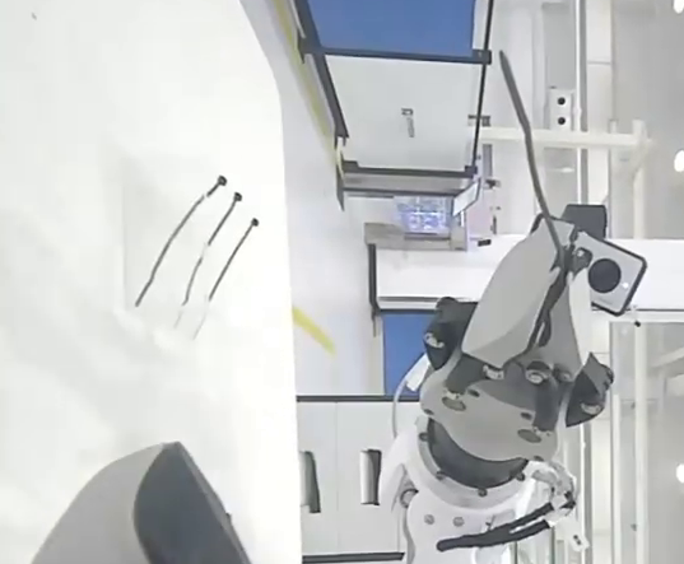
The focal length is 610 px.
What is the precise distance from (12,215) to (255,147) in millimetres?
382

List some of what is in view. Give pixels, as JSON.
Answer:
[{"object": "zip tie", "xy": [522, 129]}]

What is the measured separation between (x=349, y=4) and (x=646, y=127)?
341.1 cm

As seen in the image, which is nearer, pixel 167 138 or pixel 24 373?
pixel 24 373

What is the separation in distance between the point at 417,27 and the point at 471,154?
1111 millimetres

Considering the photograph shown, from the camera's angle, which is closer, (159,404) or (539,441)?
(539,441)

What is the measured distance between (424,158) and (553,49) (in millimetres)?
2202

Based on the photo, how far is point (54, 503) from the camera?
297 mm

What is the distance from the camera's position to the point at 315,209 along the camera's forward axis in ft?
11.281

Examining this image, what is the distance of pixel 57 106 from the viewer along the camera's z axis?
0.351 m

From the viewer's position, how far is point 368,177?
4.246m

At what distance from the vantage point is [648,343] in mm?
4813

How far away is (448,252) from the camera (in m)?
4.253

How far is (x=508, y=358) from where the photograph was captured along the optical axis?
0.718 feet

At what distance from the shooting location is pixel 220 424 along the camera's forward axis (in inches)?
20.16

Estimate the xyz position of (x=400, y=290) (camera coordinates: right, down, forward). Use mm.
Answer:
(414, 56, 4276)

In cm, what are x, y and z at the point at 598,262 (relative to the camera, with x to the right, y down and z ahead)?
(13.5, -1.4, 30.1)

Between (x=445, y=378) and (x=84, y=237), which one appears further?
(x=84, y=237)
